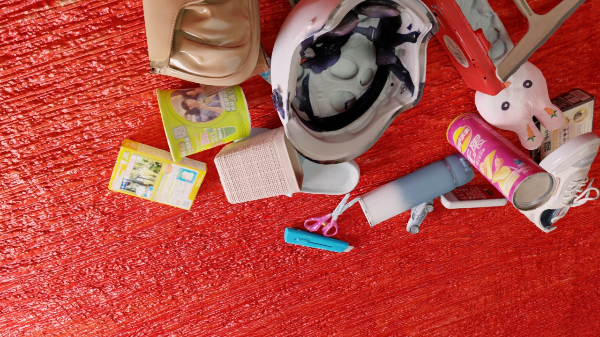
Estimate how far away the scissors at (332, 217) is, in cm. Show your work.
Opposite edges: (308, 230), (360, 196)
True size parallel to the image plane ~ 12.0 cm
Apparent size = sqrt((360 - 308)**2 + (230 - 196)**2) = 62 px
Focal length ~ 430 px
Depth = focal length * true size / apparent size = 430 * 12.0 / 62 = 83.2 cm
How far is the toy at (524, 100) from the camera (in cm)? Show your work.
Opposite edges: (504, 82), (541, 144)
True size parallel to the image plane ~ 12.4 cm
Apparent size = sqrt((541 - 504)**2 + (144 - 82)**2) = 72 px
Depth = focal length * true size / apparent size = 430 * 12.4 / 72 = 74.1 cm
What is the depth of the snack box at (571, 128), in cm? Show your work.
Opposite edges: (529, 151), (593, 113)
True size parallel to the image plane ~ 14.0 cm
Apparent size = sqrt((593 - 529)**2 + (151 - 113)**2) = 74 px
Depth = focal length * true size / apparent size = 430 * 14.0 / 74 = 81.4 cm
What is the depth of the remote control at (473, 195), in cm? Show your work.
Opposite edges: (439, 199), (503, 196)
True size parallel to the image plane ~ 12.7 cm
Apparent size = sqrt((503 - 439)**2 + (199 - 196)**2) = 64 px
Depth = focal length * true size / apparent size = 430 * 12.7 / 64 = 85.3 cm
